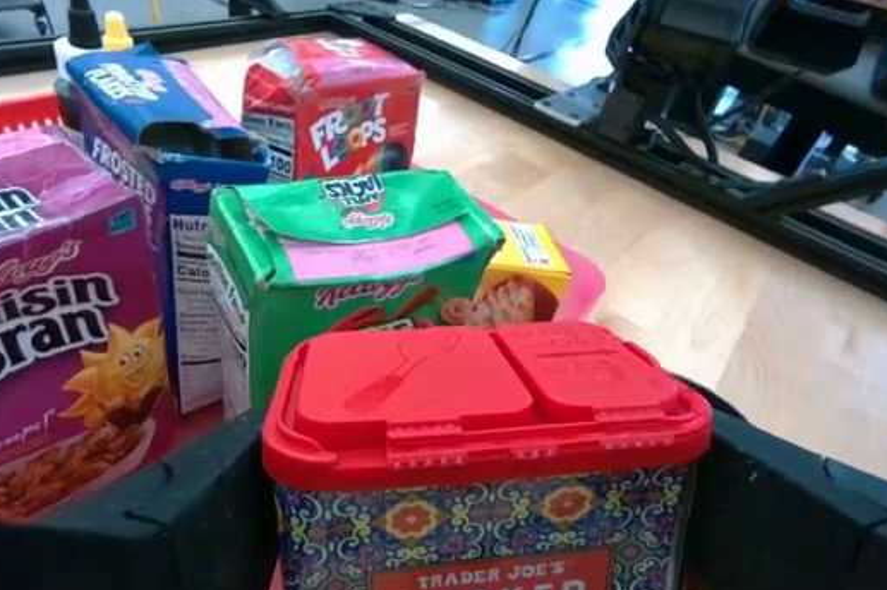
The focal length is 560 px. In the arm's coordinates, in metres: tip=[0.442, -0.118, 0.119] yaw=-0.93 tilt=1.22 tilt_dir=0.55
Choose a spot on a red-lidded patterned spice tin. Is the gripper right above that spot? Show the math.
Red-lidded patterned spice tin: at (486, 446)
Where the gripper would land: (469, 407)
Error right in the picture ≈ -0.008 m (measured parallel to the ground, though from here the point appears right of the landing spot)
Error up in the picture ≈ -0.028 m
Picture right, in the arm's axes = (cos(yaw), sin(yaw)) = (cos(-0.93), sin(-0.93)) = (0.598, -0.802)
Picture up, in the arm's axes = (-sin(yaw), cos(yaw)) = (0.802, 0.598)
Move = error right × picture right + error up × picture up = -0.008 × (0.598, -0.802) + (-0.028) × (0.802, 0.598) = (-0.027, -0.010) m
Target = tip + move = (0.442, -0.118) + (-0.027, -0.010) = (0.415, -0.128) m
Length of the move = √((-0.027)² + (-0.010)²) = 0.029 m
Lined up (within 0.02 m)? 0.029 ≥ 0.02, so no
